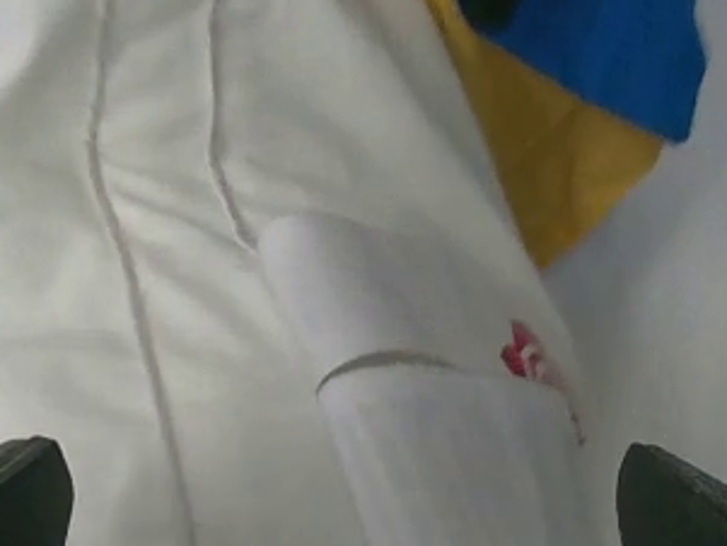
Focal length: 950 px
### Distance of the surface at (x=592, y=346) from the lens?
44.8 centimeters

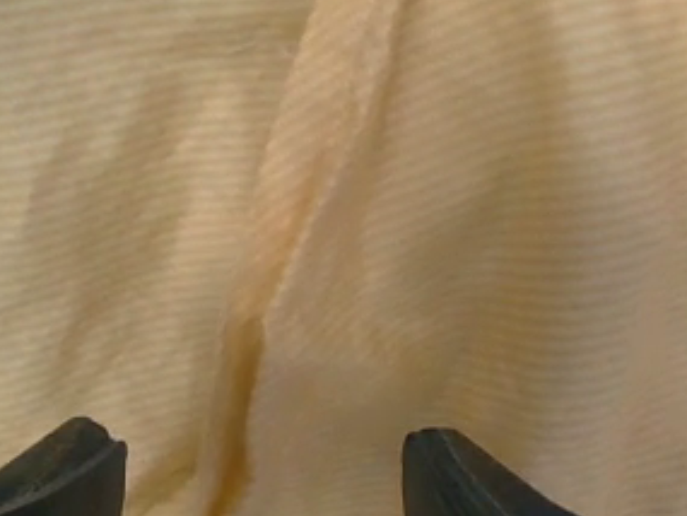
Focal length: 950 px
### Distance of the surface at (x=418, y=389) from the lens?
18.5 centimeters

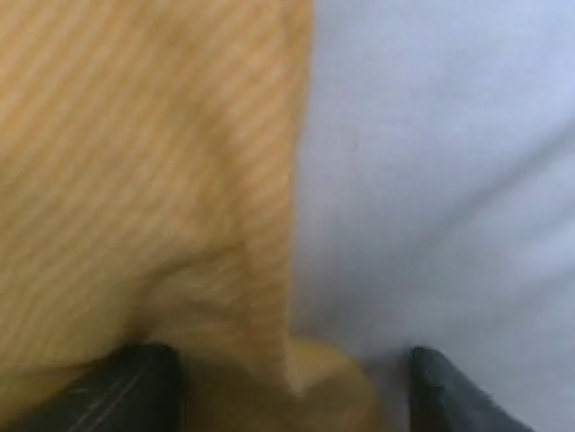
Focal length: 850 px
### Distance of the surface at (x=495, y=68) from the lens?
12.2 centimeters

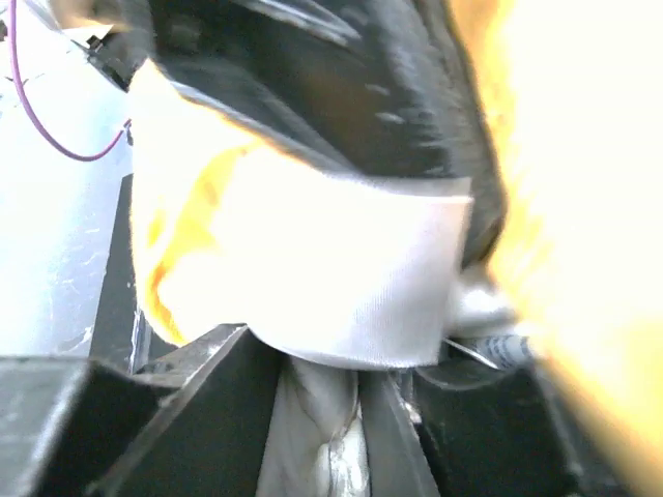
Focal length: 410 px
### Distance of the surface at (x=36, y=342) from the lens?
48.4 centimeters

